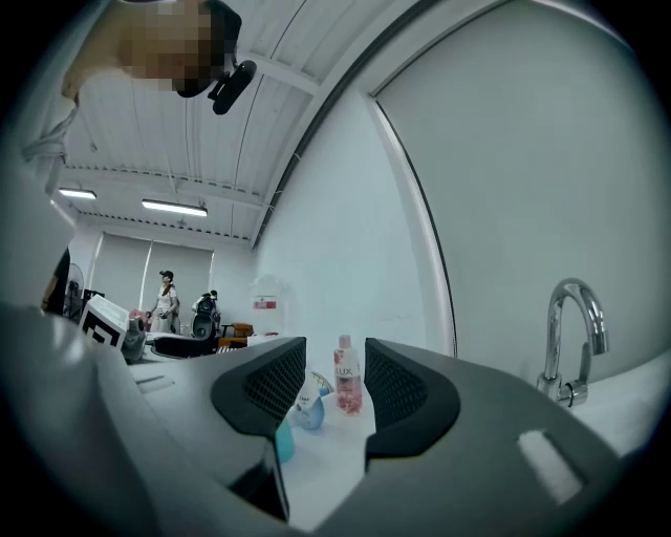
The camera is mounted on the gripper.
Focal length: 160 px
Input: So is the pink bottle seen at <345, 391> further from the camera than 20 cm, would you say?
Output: Yes.
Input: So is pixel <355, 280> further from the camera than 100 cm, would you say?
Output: No.
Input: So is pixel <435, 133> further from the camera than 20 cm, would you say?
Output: Yes.
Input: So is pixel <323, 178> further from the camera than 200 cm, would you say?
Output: No.
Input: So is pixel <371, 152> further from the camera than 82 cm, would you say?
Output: No.
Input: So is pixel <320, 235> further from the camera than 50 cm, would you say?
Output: Yes.
